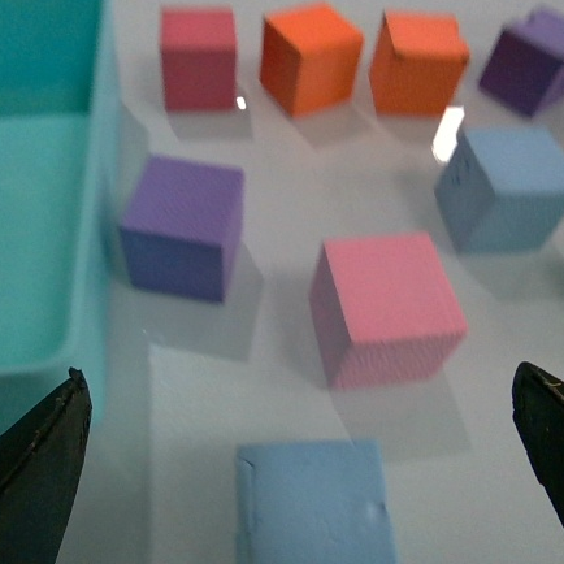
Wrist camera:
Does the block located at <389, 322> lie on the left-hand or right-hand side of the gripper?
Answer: right
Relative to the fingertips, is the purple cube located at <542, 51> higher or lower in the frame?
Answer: higher
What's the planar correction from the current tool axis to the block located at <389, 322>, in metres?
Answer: 0.062 metres to the right, 0.079 metres down
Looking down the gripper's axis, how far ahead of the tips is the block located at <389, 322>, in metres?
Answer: 0.120 metres
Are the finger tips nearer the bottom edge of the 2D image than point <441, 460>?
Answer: no
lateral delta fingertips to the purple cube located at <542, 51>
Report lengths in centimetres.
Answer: 23.5 centimetres to the right
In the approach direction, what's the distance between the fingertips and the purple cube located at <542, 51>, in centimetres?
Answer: 36.4 centimetres
